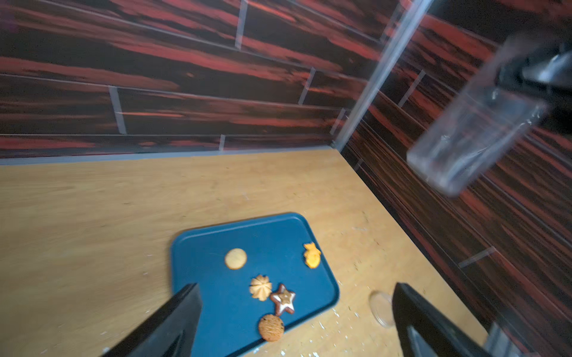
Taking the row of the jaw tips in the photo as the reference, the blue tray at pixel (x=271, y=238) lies above it.
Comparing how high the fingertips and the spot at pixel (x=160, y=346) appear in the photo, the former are higher.
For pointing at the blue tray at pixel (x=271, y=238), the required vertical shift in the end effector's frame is down.
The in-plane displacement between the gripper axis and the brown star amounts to 1.9 centimeters to the left and 26.9 centimeters down.
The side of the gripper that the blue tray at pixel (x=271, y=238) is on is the left.
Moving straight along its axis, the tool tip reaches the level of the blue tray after 29.6 centimeters.
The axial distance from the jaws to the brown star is 18.2 centimeters.
